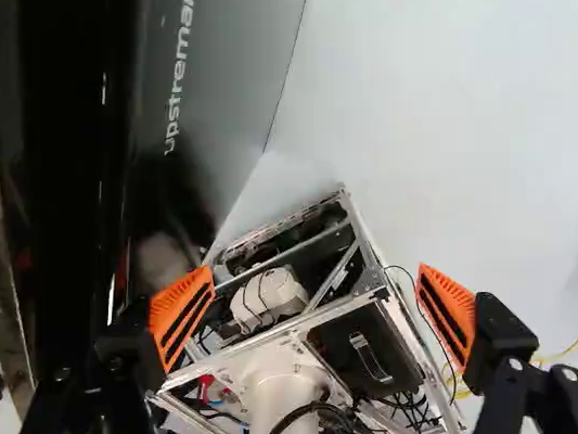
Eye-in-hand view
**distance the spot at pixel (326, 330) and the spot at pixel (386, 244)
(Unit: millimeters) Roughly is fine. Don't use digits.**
five hundred ninety-three millimetres

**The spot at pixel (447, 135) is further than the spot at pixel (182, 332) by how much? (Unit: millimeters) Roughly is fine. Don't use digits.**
six hundred forty-nine millimetres

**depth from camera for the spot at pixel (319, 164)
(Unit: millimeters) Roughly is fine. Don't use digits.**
eight hundred seventy millimetres

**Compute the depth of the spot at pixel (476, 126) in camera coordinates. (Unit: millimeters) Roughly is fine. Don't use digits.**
seven hundred eighty-three millimetres

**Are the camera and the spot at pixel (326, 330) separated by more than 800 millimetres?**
no

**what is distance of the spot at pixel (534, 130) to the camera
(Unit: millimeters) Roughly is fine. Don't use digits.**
seven hundred seventy-eight millimetres

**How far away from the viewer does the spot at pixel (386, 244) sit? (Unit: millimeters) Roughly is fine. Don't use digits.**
nine hundred ninety-six millimetres

